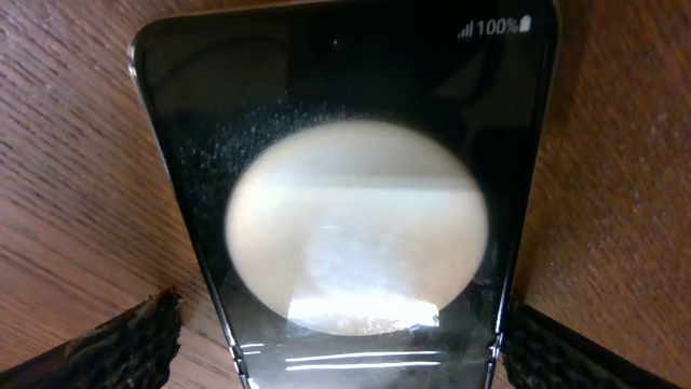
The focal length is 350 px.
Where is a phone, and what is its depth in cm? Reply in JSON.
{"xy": [435, 66], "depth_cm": 6.2}
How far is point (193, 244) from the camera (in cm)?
8.2
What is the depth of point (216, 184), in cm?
7.3
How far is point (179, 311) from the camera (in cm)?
9.8
